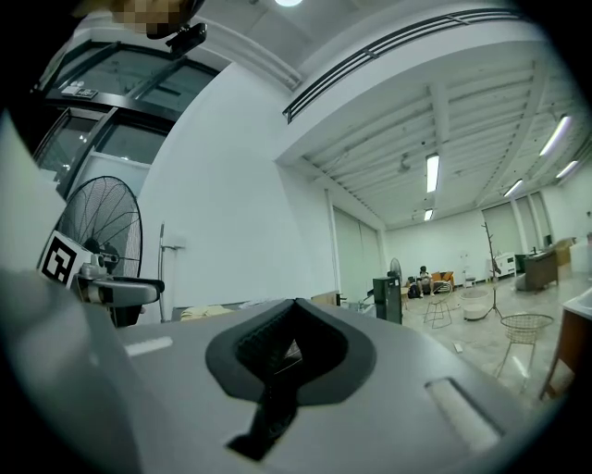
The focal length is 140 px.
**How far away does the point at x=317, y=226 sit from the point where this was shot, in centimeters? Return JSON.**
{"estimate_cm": 202.6}

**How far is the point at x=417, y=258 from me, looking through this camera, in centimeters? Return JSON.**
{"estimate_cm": 413.6}

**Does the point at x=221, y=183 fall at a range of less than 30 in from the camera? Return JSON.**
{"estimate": false}

